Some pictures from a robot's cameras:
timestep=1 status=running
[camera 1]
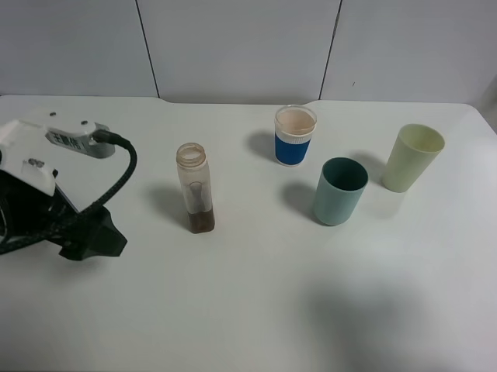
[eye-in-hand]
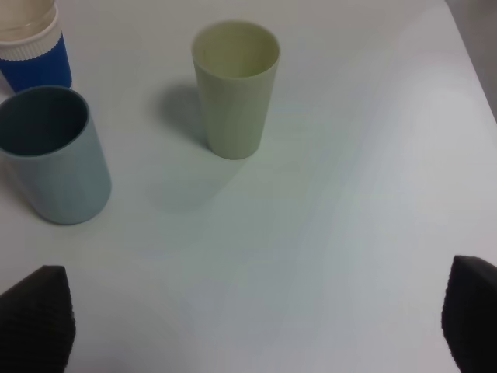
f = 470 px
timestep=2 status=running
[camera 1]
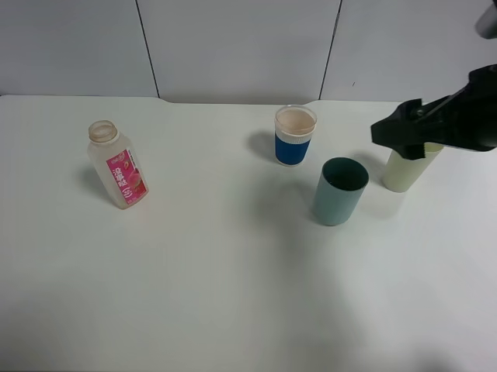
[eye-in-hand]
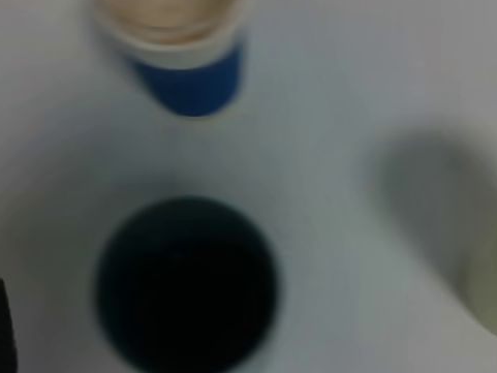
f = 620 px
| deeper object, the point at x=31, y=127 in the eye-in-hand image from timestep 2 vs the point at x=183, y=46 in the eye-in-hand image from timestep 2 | point at x=31, y=127 in the eye-in-hand image from timestep 2 |
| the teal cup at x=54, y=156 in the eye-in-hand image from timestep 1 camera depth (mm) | 319 |
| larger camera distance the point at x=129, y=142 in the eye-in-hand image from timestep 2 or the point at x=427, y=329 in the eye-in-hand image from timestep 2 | point at x=129, y=142 in the eye-in-hand image from timestep 2 |
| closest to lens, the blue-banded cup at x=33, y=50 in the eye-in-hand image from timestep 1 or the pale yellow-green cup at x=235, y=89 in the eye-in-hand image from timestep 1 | pale yellow-green cup |
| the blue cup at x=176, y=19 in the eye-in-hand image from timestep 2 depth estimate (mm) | 285 |
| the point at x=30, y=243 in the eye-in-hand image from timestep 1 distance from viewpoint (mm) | 383 |
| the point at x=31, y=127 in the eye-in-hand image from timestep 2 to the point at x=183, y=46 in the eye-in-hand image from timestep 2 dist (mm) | 131 |
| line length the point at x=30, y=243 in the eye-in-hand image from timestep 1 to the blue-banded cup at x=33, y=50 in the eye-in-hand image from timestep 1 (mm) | 170 |
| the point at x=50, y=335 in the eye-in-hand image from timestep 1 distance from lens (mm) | 108 |
